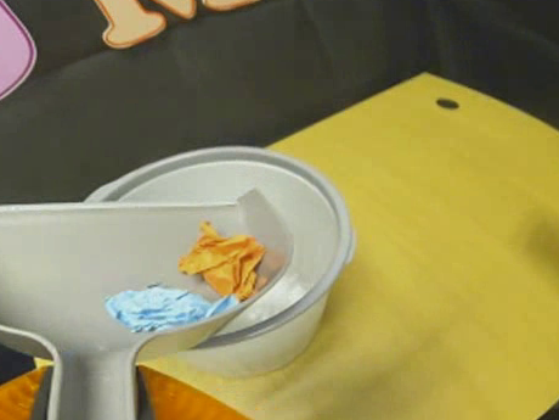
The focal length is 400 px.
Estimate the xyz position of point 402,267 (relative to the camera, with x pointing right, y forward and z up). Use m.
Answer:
(0.179, 0.521, -0.082)

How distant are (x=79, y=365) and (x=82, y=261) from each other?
0.08 m

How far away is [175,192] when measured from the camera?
31.8 centimetres

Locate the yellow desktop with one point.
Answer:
(452, 298)

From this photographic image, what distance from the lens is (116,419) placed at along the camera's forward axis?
96mm

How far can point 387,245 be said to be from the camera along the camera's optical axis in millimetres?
554

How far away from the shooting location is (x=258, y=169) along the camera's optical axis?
328mm

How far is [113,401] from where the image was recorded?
101 mm

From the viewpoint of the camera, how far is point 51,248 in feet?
0.56

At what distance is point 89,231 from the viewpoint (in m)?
0.18

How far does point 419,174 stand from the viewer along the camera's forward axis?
0.65 metres

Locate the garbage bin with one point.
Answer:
(282, 323)

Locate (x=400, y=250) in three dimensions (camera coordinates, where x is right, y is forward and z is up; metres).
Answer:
(0.180, 0.545, -0.059)

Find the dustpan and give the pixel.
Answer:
(51, 274)
